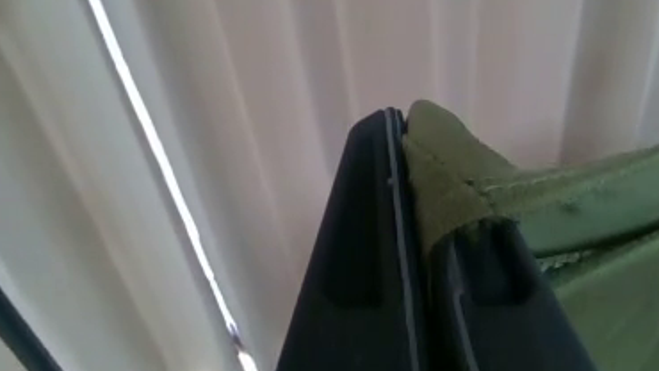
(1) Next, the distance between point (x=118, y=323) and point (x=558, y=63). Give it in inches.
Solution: 30.7 inches.
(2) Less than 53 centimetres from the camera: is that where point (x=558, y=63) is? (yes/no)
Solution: No.
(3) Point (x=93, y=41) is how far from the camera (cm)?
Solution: 60.4 centimetres.
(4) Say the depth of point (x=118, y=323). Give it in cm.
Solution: 93.1 centimetres.
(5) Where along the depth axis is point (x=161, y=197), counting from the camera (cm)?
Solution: 75.7 centimetres.
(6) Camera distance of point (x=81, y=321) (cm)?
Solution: 86.8 centimetres.
